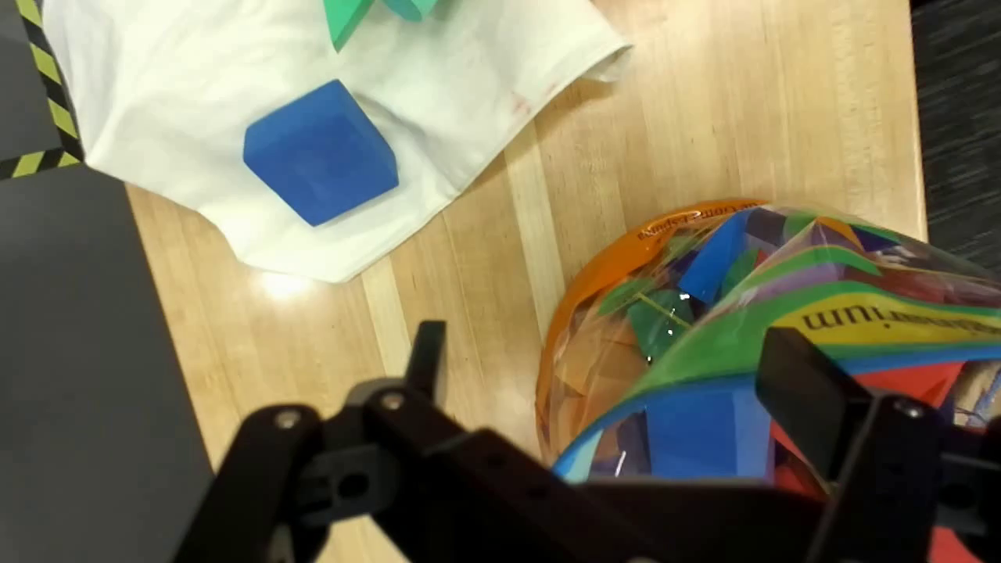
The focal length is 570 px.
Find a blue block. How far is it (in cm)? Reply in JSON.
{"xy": [321, 152], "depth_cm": 38.2}
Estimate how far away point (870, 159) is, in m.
0.41
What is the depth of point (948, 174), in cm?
136.5
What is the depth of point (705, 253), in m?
0.32
